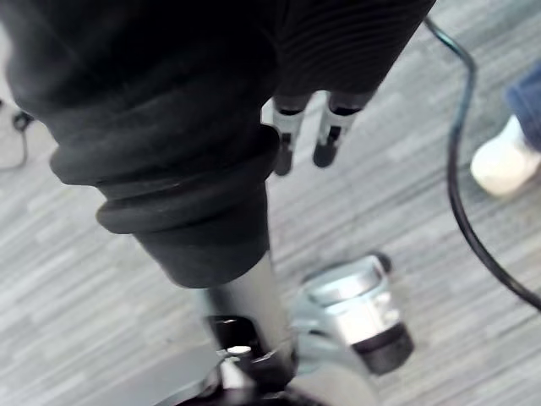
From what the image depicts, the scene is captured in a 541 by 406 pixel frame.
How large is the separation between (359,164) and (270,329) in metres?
0.507

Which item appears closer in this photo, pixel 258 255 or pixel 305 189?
pixel 258 255

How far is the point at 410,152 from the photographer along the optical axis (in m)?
0.518

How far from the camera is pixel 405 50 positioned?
557 mm

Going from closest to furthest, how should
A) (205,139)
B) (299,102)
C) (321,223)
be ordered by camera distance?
(205,139), (299,102), (321,223)

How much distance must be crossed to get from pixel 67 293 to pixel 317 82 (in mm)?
784

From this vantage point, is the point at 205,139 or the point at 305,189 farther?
the point at 305,189

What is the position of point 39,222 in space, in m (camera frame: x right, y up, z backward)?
(-0.606, -0.027, -0.684)

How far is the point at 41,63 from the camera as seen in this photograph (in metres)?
0.039

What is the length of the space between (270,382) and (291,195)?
44.6 centimetres

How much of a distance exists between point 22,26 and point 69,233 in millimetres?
780

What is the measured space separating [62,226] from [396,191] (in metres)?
0.808

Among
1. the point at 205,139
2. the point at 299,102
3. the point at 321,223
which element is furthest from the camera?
the point at 321,223

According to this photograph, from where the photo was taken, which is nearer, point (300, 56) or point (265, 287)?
point (300, 56)

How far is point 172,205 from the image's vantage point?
57mm

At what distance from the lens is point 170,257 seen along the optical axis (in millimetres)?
70

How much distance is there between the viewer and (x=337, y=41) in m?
0.058

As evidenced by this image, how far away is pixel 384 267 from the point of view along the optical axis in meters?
0.489

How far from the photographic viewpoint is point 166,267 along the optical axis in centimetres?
7.3

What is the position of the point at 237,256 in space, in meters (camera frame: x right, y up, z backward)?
(-0.009, -0.014, -0.081)

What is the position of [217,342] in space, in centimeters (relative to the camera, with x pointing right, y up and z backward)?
(-1.6, -4.4, -8.7)

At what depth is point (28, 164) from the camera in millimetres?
729
